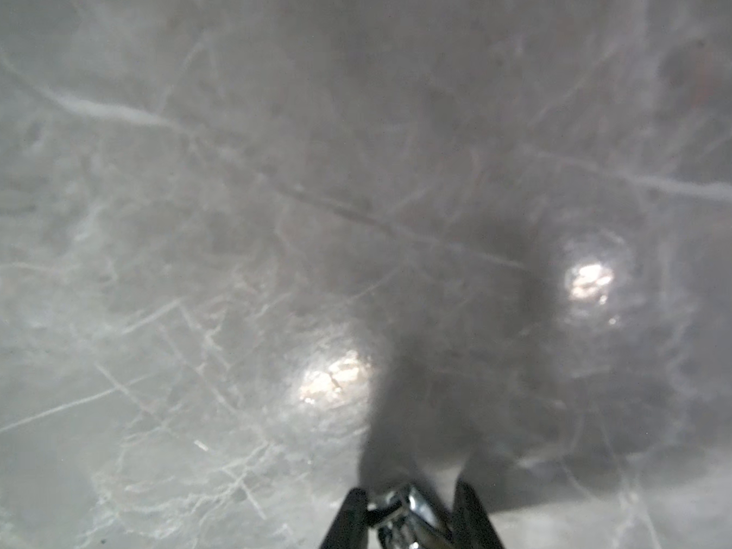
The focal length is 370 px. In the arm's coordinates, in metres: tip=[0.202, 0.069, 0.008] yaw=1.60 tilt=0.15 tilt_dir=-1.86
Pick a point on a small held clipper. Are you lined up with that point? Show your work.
Small held clipper: at (406, 530)
Spot straight below the gripper: (394, 509)
Error right in the picture ≈ 0.004 m
Error up in the picture ≈ -0.005 m
Picture right, in the arm's axes = (cos(yaw), sin(yaw)) = (cos(1.60), sin(1.60)) = (-0.029, 1.000)
Picture up, in the arm's axes = (-sin(yaw), cos(yaw)) = (-1.000, -0.029)
Move = error right * picture right + error up * picture up = 0.004 * (-0.029, 1.000) + (-0.005) * (-1.000, -0.029) = (0.005, 0.004) m
Target = tip + move = (0.202, 0.069) + (0.005, 0.004) = (0.207, 0.073) m
Length of the move = sqrt(0.005^2 + 0.004^2) = 0.006 m
Lined up (within 0.02 m)? 0.006 < 0.02, so yes
